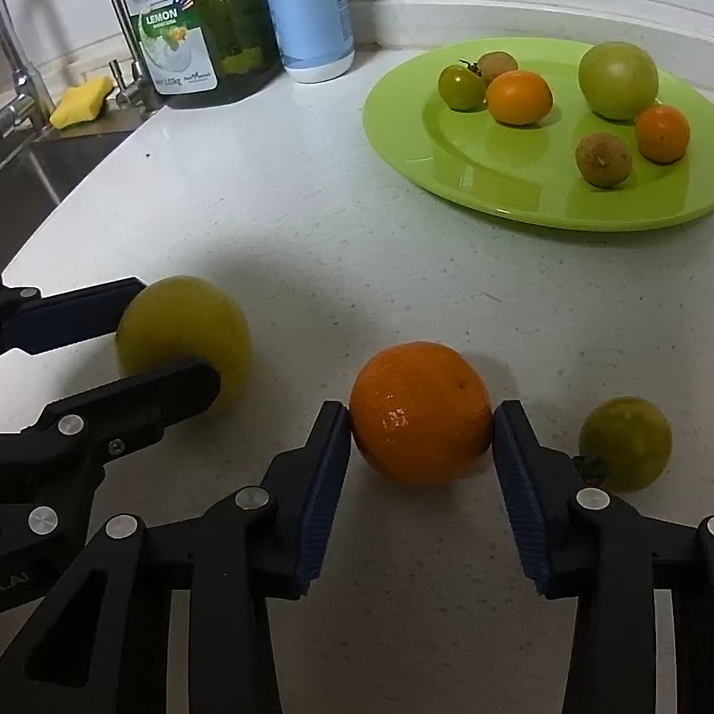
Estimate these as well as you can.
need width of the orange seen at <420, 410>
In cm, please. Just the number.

3.6

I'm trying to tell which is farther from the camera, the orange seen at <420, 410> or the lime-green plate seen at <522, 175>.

lime-green plate

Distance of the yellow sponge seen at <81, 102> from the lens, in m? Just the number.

0.396

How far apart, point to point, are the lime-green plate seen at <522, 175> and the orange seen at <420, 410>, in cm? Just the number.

14.4

